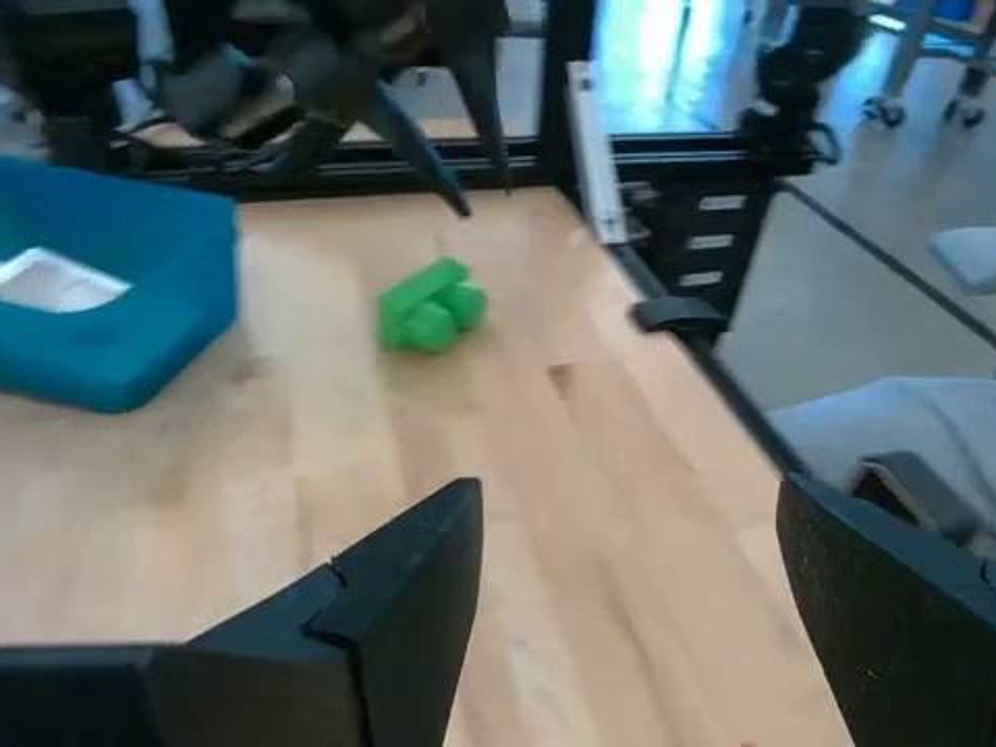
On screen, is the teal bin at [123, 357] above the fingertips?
yes
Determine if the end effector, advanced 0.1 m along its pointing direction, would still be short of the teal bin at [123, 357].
yes
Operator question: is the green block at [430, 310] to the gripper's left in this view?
yes
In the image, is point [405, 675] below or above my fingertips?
below
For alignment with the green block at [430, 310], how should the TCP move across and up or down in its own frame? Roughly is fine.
left by 9 cm / down by 4 cm
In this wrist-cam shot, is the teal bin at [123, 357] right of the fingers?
no
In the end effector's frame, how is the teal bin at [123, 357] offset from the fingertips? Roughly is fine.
left by 22 cm / down by 4 cm / forward by 20 cm
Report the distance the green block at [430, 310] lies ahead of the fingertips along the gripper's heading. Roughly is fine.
approximately 28 cm
